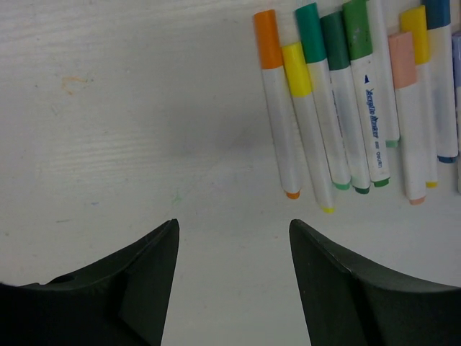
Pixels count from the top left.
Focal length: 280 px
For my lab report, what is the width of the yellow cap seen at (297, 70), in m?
0.013 m
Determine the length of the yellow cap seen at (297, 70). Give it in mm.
31 mm
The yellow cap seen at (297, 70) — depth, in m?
0.170 m
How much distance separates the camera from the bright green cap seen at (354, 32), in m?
0.160 m
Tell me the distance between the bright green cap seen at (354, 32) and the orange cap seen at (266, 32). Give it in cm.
5.0 cm
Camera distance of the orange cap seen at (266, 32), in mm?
161 mm
